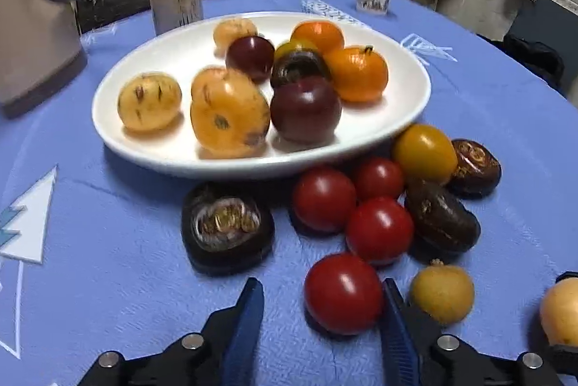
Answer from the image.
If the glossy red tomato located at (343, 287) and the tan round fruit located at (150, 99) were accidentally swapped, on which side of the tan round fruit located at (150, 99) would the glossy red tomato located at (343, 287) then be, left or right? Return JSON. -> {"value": "left"}
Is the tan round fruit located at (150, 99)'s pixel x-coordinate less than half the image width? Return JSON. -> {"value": "yes"}
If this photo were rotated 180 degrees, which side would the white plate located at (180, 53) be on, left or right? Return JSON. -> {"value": "right"}
